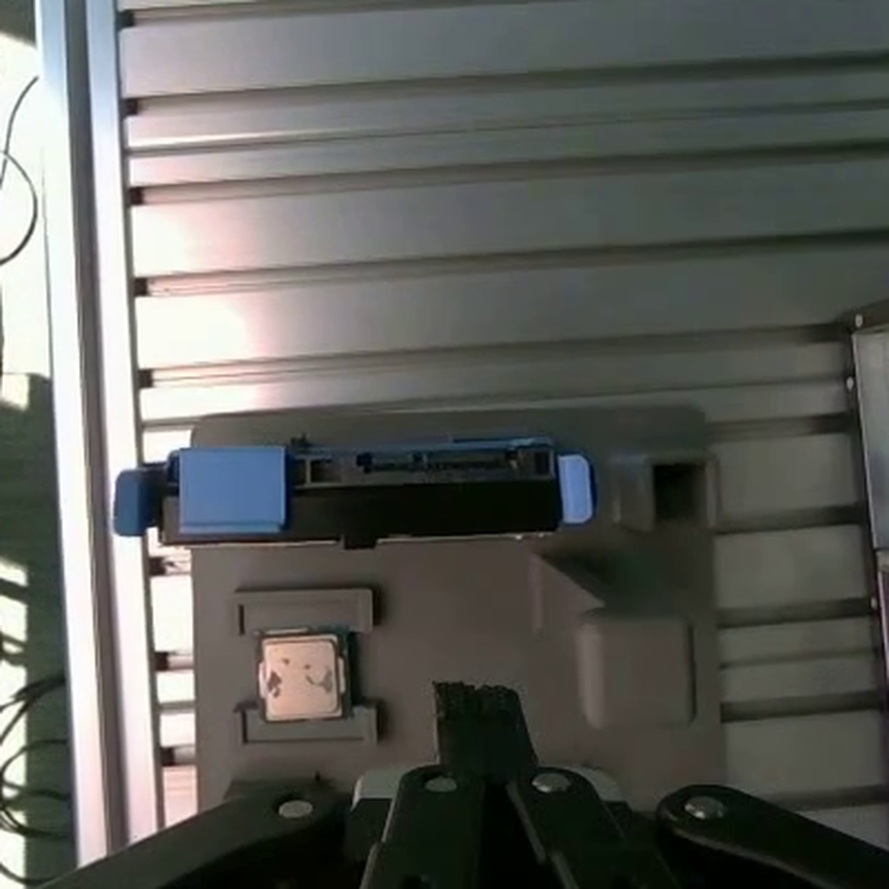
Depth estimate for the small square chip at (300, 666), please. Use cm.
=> Close to 34.9 centimetres.
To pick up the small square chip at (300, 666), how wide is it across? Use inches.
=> Around 1.3 inches across.
